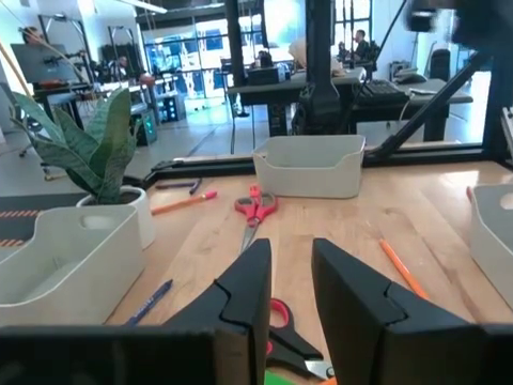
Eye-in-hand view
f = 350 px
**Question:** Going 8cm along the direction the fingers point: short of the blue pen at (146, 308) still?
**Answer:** Yes

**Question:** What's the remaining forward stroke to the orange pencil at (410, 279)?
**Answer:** 21.9cm

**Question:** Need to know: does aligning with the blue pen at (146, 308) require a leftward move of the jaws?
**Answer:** Yes

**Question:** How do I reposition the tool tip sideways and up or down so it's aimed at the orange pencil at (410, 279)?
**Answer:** Right: 15.0cm, down: 15.5cm

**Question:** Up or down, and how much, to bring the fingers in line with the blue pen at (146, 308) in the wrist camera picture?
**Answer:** Down: 18.3cm

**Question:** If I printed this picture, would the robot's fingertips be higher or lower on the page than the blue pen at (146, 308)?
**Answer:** Higher

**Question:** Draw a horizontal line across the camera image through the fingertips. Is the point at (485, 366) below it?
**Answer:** Yes

